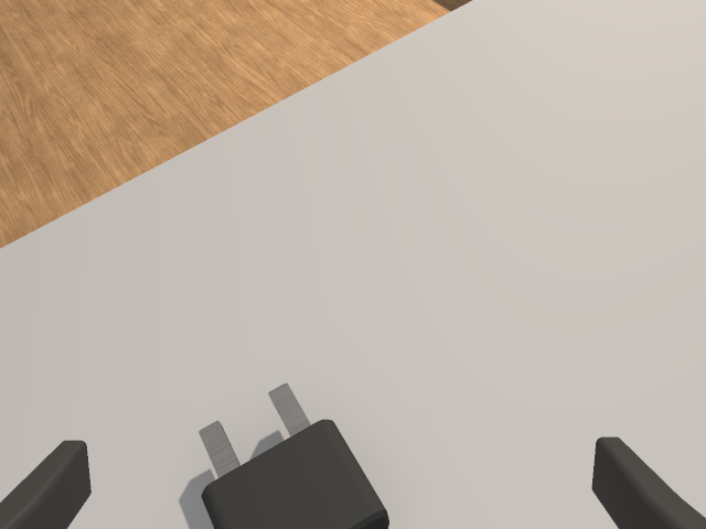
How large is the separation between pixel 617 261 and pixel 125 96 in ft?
4.319

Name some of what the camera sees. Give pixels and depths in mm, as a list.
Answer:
- plug (291,478): 165 mm

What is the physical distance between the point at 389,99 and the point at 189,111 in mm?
1098

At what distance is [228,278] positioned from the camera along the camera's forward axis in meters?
0.230

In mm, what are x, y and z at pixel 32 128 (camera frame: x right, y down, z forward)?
(-652, -277, 1323)

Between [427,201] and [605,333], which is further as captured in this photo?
[427,201]

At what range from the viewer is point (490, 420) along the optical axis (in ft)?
0.613

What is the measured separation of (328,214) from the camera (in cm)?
24.3

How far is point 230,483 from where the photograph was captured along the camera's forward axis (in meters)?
0.166

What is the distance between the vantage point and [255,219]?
246mm

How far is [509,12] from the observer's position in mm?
309

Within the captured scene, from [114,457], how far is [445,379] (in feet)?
0.333

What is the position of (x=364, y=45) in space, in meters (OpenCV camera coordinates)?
(0.024, -0.460, 1.365)

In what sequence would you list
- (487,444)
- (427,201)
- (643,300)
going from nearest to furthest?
(487,444), (643,300), (427,201)

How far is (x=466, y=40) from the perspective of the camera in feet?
0.984

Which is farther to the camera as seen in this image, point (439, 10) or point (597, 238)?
point (439, 10)

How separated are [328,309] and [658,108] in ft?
0.510

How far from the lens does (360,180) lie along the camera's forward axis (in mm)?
252
